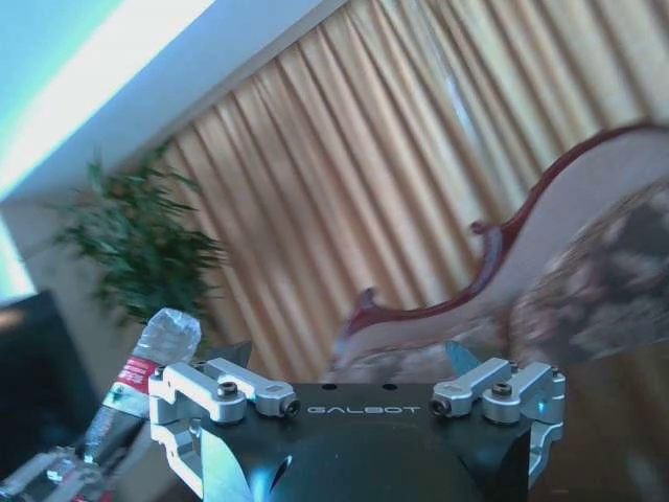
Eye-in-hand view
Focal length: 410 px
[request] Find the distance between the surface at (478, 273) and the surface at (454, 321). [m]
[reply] The vector from the surface at (478, 273) to the surface at (454, 321) has a length of 0.23 m.
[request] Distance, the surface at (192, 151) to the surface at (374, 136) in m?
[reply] The 3D distance between the surface at (192, 151) and the surface at (374, 136) comes to 1.28 m.
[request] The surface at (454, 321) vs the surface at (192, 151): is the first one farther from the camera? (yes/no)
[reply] no
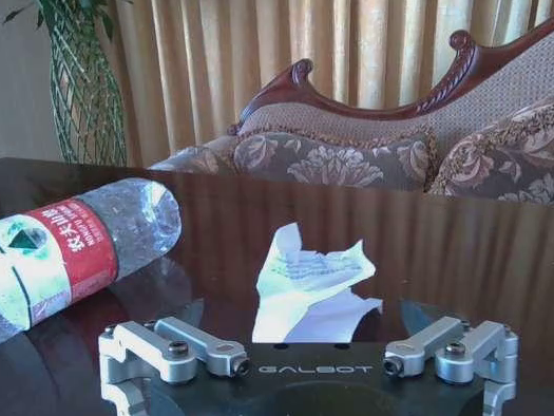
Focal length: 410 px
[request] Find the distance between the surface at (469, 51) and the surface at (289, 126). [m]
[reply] The vector from the surface at (469, 51) to the surface at (289, 126) has a length of 0.67 m.
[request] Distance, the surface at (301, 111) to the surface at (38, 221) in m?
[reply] The 3D distance between the surface at (301, 111) and the surface at (38, 221) comes to 1.44 m.
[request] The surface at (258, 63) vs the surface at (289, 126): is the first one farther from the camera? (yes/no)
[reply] yes
